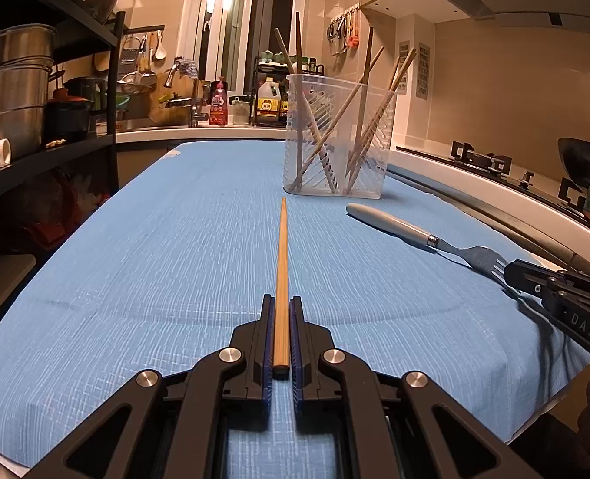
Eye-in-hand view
- Looking at this photo, what's the depth of point (219, 130)? Report lengths in m. Use a full sentence.
- Along the camera's viewing axis, point (219, 130) is 0.913 meters out.
- Give a pixel on a wooden chopstick, and its distance along the optical axis in m.
- (283, 267), 0.164 meters
- Depth to the blue cloth located at (152, 259), please. Report lengths in m. Use a full sentence.
- The camera is separated from the blue cloth located at (152, 259) by 0.164 meters.
